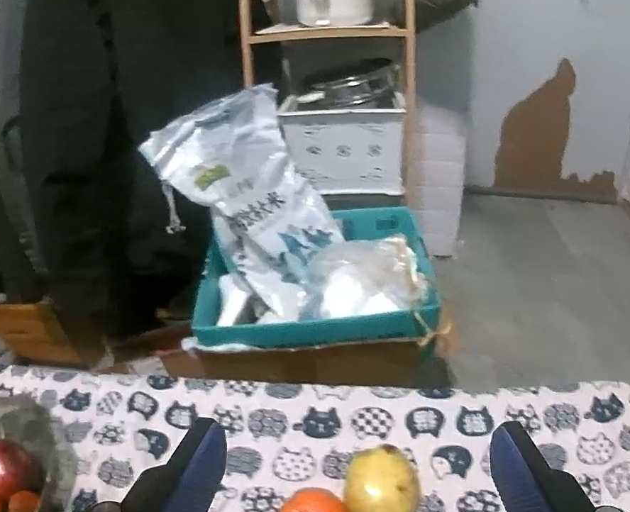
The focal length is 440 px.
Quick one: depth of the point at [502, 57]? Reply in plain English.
Measured from the camera, the point at [502, 57] is 1.344 m away.
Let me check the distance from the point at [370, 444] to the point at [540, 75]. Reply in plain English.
The vector from the point at [370, 444] to the point at [540, 75] has a length of 1.488 m.
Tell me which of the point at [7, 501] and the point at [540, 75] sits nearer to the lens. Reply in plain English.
The nearer to the camera, of the point at [7, 501] and the point at [540, 75], is the point at [7, 501].
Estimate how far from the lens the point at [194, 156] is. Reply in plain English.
By my estimate, the point at [194, 156] is 0.588 m from the camera.
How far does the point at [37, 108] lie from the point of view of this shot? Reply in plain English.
The depth of the point at [37, 108] is 0.550 m.
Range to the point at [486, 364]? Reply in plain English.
The point at [486, 364] sits 0.931 m from the camera.
